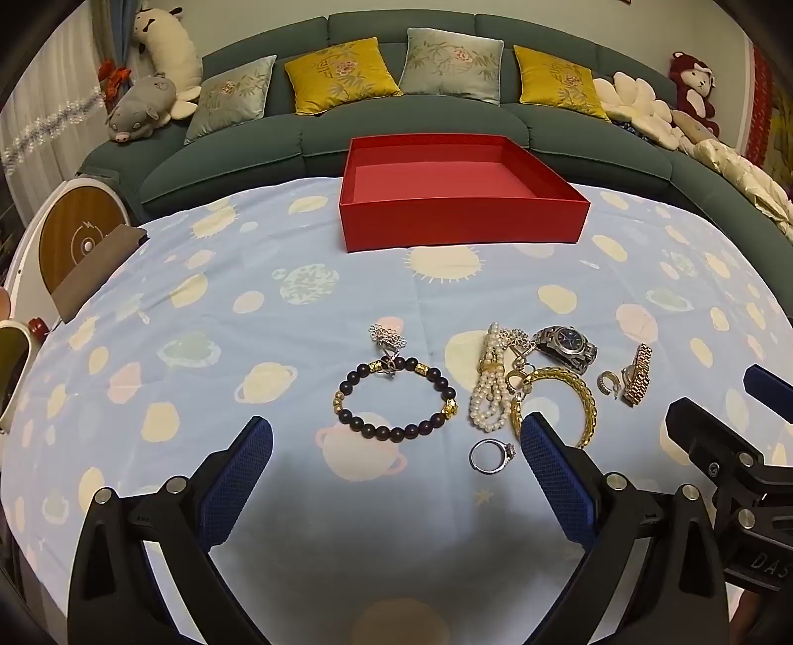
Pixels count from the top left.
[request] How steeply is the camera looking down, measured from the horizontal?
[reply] 49 deg
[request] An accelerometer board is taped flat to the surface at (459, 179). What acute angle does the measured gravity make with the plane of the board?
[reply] 89 deg
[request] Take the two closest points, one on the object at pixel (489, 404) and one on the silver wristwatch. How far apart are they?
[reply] 2 cm
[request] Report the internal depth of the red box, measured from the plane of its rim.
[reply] 5 cm
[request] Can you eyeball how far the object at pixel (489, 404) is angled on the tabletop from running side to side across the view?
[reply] 80 deg
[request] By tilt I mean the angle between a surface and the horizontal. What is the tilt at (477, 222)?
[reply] 89 deg
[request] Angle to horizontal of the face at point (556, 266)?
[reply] 0 deg
